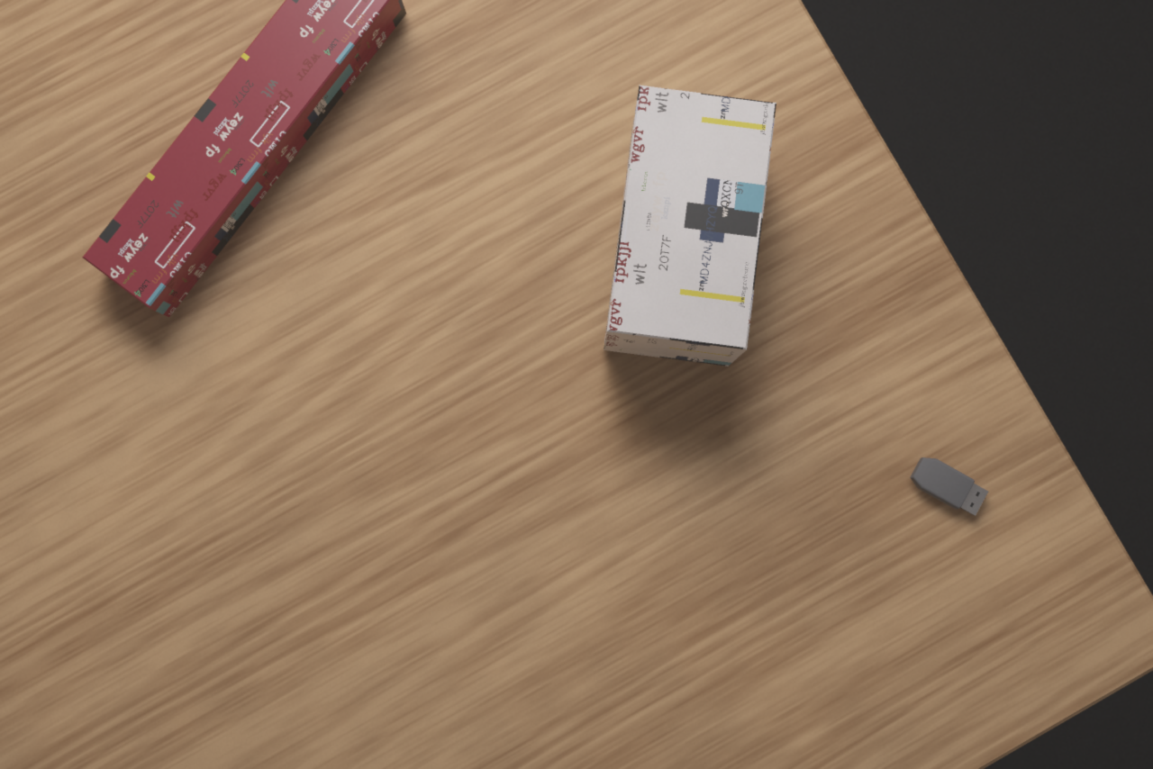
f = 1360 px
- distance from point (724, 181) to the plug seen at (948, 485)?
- 7.6in
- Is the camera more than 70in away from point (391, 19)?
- No
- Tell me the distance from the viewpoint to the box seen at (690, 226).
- 24.5in
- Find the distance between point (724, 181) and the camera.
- 24.5in
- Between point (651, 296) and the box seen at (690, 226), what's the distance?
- 1.5in
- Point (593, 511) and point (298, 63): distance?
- 10.5in
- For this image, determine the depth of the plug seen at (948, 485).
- 26.7in
